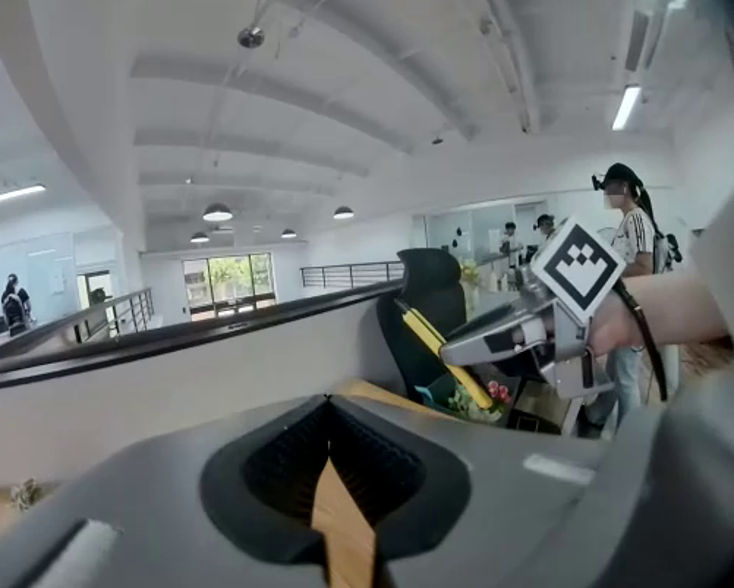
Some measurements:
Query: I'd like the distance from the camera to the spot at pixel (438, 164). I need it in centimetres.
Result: I'd say 508.7 centimetres.
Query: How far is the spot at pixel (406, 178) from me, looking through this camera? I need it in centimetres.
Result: The spot at pixel (406, 178) sits about 558.7 centimetres away.
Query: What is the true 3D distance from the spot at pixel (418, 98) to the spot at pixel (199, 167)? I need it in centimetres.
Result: My estimate is 467.1 centimetres.
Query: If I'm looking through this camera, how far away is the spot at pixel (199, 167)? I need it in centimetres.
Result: Close to 364.2 centimetres.
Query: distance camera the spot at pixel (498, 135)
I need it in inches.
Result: Depth: 161.0 inches.
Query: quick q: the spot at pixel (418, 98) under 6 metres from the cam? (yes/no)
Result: yes
